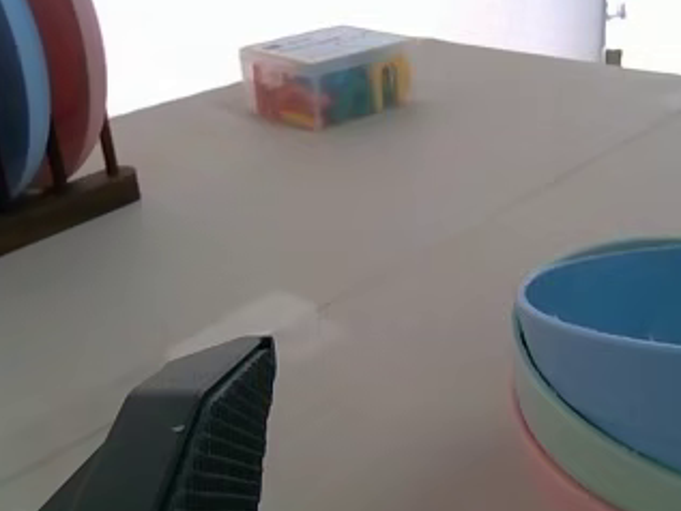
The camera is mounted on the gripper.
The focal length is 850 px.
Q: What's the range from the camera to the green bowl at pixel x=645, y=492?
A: Close to 0.191 m.
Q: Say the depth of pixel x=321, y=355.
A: Around 0.380 m.
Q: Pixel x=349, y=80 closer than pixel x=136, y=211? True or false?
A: false
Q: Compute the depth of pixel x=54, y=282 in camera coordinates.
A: Close to 0.484 m.
